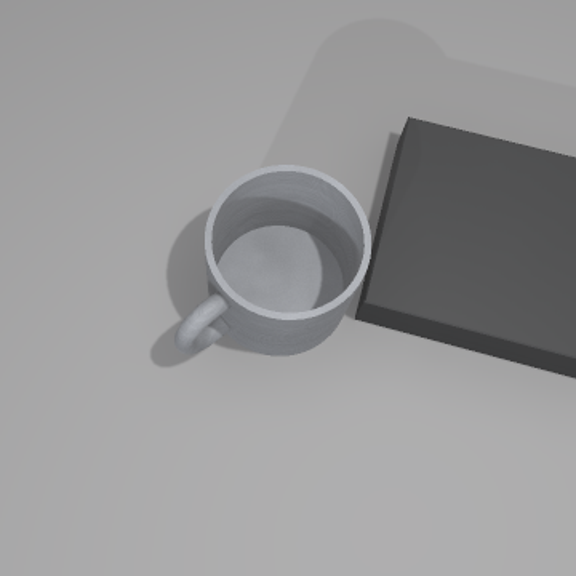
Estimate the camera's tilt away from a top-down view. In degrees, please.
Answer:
19 deg.
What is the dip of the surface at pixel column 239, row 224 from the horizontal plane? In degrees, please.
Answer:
89 deg.
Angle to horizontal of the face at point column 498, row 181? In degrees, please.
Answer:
0 deg.
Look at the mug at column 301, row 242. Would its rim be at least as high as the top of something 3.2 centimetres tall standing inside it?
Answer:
Yep.
